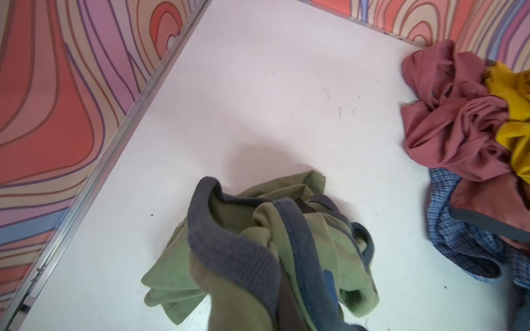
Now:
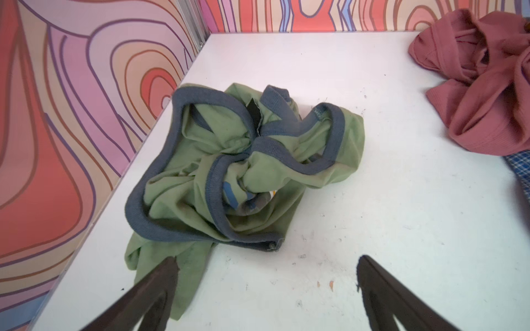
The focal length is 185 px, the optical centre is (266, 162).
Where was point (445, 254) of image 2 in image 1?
[375, 221]
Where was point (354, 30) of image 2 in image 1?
[366, 22]
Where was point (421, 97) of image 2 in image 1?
[397, 110]
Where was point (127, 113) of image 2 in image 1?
[136, 50]
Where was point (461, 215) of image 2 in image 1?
[392, 200]
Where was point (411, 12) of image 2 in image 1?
[416, 24]
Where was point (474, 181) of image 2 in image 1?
[407, 180]
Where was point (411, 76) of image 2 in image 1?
[396, 88]
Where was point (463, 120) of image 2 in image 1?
[416, 138]
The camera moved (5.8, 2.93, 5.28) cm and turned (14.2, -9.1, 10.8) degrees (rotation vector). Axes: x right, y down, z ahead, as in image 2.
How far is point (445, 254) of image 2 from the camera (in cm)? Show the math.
Match in image 1: (375, 221)
Lens distortion: small, but non-square pixels can throw off triangulation
Depth ≈ 17.9 cm
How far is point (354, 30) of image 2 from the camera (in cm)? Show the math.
Match in image 1: (366, 22)
Lens distortion: small, but non-square pixels can throw off triangulation
Depth ≈ 39.1 cm
